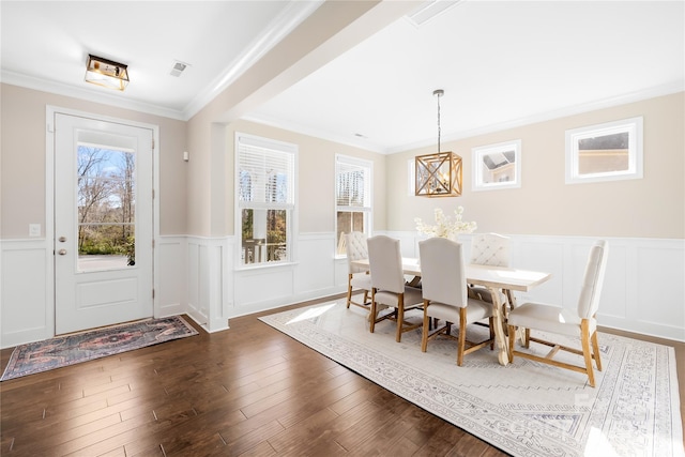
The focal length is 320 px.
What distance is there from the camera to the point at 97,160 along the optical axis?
3.54 m

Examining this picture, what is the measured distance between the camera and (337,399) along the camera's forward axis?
2223 millimetres

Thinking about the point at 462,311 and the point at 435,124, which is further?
the point at 435,124

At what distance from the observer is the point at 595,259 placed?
235 centimetres

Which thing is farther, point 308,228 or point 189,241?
point 308,228

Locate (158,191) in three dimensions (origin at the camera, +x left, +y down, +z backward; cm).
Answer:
(225, -46, -389)

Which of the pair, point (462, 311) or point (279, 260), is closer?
point (462, 311)

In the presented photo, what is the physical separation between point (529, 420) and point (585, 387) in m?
0.72

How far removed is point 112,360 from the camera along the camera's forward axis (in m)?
2.81

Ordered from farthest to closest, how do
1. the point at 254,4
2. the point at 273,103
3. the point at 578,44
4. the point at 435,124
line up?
1. the point at 435,124
2. the point at 273,103
3. the point at 578,44
4. the point at 254,4

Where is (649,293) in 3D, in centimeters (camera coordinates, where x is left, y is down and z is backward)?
(-338, 72, -350)

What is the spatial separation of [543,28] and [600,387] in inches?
106

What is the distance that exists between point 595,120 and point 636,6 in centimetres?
204

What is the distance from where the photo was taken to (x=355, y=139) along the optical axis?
5484mm

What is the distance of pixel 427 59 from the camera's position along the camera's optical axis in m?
2.78

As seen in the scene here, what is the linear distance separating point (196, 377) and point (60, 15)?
110 inches

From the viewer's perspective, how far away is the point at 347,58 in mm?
2781

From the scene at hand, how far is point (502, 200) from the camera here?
4.64 meters

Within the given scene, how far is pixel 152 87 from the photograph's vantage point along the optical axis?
3.33 meters

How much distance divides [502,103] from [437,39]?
181 centimetres

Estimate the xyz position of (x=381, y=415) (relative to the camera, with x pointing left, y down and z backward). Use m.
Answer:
(-0.25, 1.21, -2.04)

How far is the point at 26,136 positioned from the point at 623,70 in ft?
19.0

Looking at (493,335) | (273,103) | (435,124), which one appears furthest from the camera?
(435,124)
